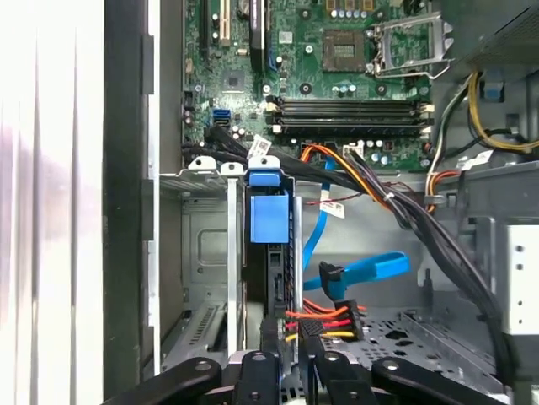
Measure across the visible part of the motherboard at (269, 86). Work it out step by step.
True size ≈ 24.3 cm
Endpoints: (184, 86), (429, 86)
Size in pixels = 429 − 184 = 245 px
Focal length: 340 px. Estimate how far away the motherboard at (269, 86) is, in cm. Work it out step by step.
Distance = focal length × true size ÷ size in pixels = 340 × 24.3 ÷ 245 = 33.7 cm
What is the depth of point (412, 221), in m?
0.27
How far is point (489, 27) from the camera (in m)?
0.26
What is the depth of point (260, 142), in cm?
25.5
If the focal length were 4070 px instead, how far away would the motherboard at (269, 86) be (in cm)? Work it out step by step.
Distance = focal length × true size ÷ size in pixels = 4070 × 24.3 ÷ 245 = 403.7 cm
